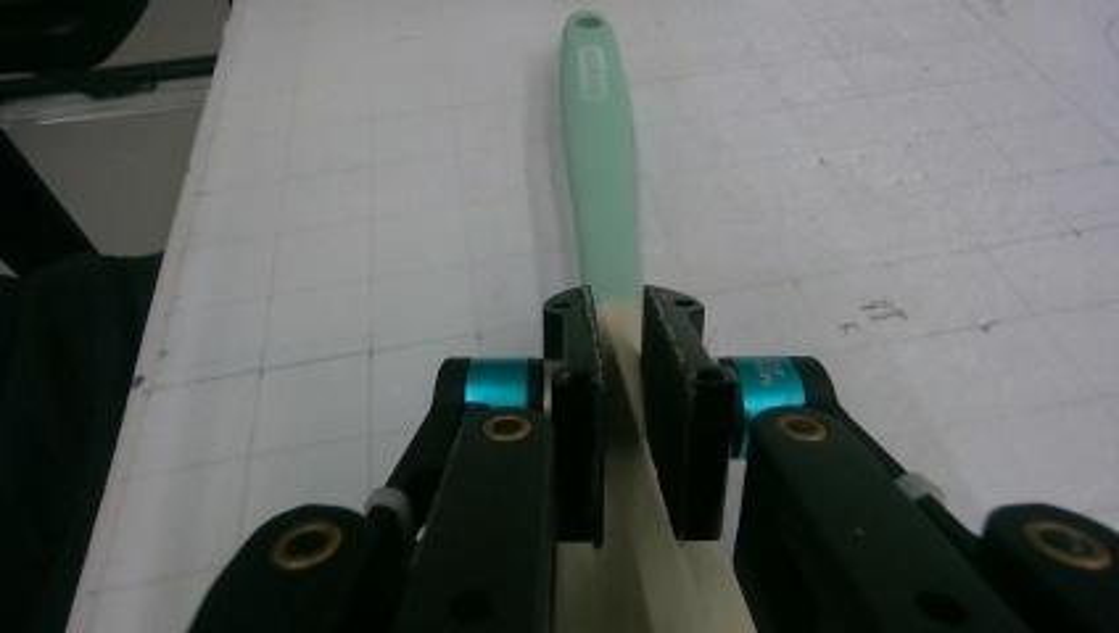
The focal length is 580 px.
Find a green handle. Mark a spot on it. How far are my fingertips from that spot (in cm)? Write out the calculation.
Where the fingertips would meet: at (604, 349), depth ≈ 11.2 cm
Green handle: at (592, 77), depth ≈ 15.5 cm
Forward = object depth - fingertip depth = 15.5 - 11.2 = 4.3 cm
Right of the fingertips ≈ 0.0 cm
Down from the fingertips ≈ -7.1 cm
Straight-line distance = √(forward² + right² + down²) = √(4.3² + 0.0² + (-7.1)²) = 8.3 cm
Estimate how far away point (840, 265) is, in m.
0.133
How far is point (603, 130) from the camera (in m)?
0.139
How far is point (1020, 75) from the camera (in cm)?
16.9
